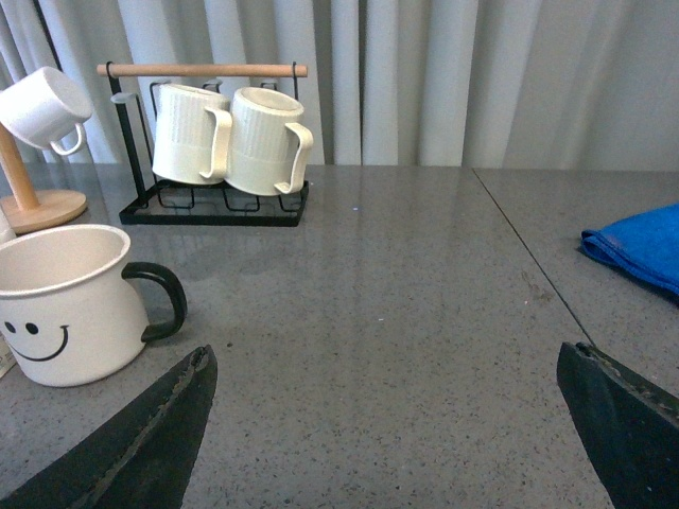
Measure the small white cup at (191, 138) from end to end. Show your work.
Physical size ≈ 10.3 cm
Edge pixels: (187, 182), (197, 88)
Apparent size = √((197 − 187)² + (182 − 88)²) = 95 px
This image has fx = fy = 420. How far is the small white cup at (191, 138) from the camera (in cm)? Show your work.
Distance = focal length × physical size / apparent size = 420 × 10.3 / 95 = 45.5 cm
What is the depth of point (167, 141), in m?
0.468
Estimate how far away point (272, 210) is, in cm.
56.7
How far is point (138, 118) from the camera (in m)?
0.566
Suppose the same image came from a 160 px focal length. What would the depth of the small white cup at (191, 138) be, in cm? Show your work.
Distance = focal length × physical size / apparent size = 160 × 10.3 / 95 = 17.3 cm
